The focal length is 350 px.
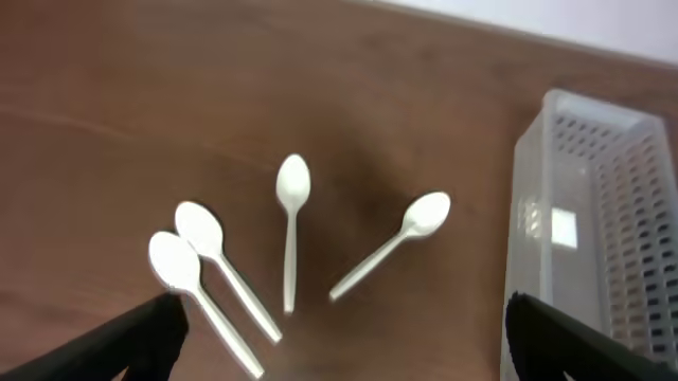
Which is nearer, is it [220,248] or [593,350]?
[593,350]

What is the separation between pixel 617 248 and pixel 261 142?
41.0 cm

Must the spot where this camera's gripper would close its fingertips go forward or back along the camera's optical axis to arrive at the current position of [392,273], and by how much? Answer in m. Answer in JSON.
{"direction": "forward", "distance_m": 0.264}

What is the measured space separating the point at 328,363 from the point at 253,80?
35.3cm

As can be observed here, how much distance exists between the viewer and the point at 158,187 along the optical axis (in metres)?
0.378

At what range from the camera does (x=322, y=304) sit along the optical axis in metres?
0.339

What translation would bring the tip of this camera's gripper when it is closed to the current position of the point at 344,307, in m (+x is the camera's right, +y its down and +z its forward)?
(0.004, 0.081, 0.245)

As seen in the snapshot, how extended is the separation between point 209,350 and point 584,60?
2.135 feet

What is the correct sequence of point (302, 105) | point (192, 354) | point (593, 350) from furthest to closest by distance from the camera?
point (302, 105) > point (192, 354) > point (593, 350)

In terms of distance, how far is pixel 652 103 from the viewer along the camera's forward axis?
1.662ft

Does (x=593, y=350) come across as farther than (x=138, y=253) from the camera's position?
No

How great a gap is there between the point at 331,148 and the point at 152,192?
207mm

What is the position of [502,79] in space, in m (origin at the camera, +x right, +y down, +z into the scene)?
(0.234, -0.163, 0.498)

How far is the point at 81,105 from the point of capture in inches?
16.38

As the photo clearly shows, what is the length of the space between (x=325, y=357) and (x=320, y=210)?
0.487ft

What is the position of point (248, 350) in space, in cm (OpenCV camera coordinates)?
(-8.6, 14.7, 31.4)

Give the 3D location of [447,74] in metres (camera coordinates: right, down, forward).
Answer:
(0.152, -0.168, 0.493)

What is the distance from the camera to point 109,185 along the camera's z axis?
1.227 feet

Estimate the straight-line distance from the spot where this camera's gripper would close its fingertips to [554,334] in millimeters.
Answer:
52

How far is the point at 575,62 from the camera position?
1.737ft

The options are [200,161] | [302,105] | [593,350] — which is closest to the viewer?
[593,350]

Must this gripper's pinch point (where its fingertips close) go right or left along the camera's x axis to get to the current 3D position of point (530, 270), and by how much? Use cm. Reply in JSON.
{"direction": "right", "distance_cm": 17.1}

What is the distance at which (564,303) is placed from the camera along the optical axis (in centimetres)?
35.9

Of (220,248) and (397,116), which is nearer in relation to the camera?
(220,248)

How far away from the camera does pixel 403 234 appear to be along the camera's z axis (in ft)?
1.218

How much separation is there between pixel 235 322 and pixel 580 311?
1.152 ft

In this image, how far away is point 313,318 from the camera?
0.333 metres
